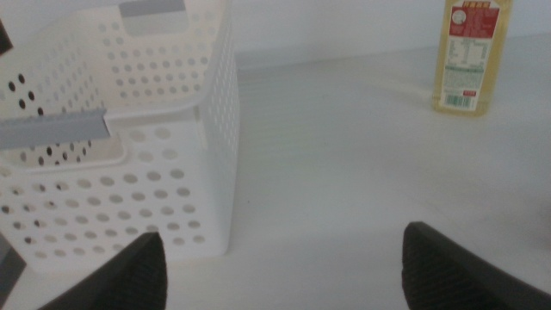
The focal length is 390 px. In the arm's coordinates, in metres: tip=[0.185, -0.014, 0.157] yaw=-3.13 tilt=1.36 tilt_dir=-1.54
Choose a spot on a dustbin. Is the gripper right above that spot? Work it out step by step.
Dustbin: at (173, 129)
Going straight down, the gripper lands: below the picture
Error right in the picture ≈ -0.064 m
Error up in the picture ≈ 0.117 m
Picture right, in the arm's axes = (cos(yaw), sin(yaw)) = (cos(-3.13), sin(-3.13)) = (-1.000, -0.012)
Picture up, in the arm's axes = (-sin(yaw), cos(yaw)) = (0.012, -1.000)
Move = error right · picture right + error up · picture up = -0.064 · (-1.000, -0.012) + 0.117 · (0.012, -1.000) = (0.065, -0.116) m
Target = tip + move = (0.185, -0.014) + (0.065, -0.116) = (0.250, -0.130) m
Length of the move = √(0.065² + (-0.116)²) = 0.133 m
Lined up (within 0.02 m)? 0.133 ≥ 0.02, so no
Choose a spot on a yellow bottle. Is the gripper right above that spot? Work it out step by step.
Yellow bottle: at (469, 55)
Going straight down, the gripper lands: below the picture
Error right in the picture ≈ 0.192 m
Error up in the picture ≈ 0.307 m
Picture right, in the arm's axes = (cos(yaw), sin(yaw)) = (cos(-3.13), sin(-3.13)) = (-1.000, -0.012)
Picture up, in the arm's axes = (-sin(yaw), cos(yaw)) = (0.012, -1.000)
Move = error right · picture right + error up · picture up = 0.192 · (-1.000, -0.012) + 0.307 · (0.012, -1.000) = (-0.188, -0.309) m
Target = tip + move = (0.185, -0.014) + (-0.188, -0.309) = (-0.003, -0.323) m
Length of the move = √((-0.188)² + (-0.309)²) = 0.362 m
Lined up (within 0.02 m)? 0.362 ≥ 0.02, so no
